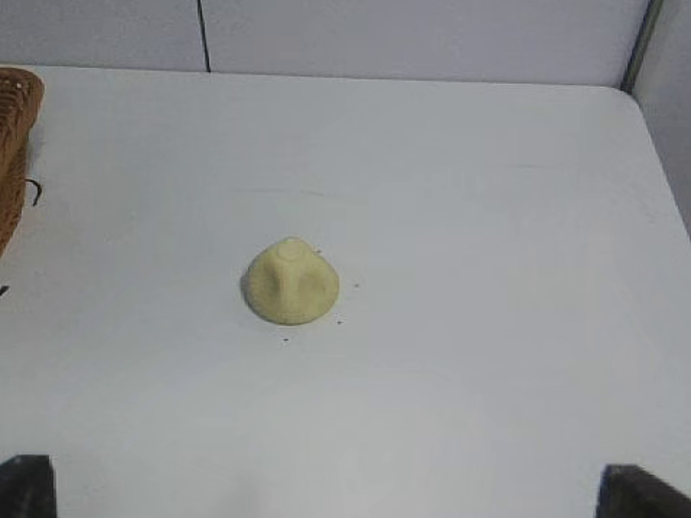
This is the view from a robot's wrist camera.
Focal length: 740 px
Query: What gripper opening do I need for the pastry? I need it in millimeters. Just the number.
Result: 58
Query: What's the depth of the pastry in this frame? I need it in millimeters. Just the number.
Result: 458
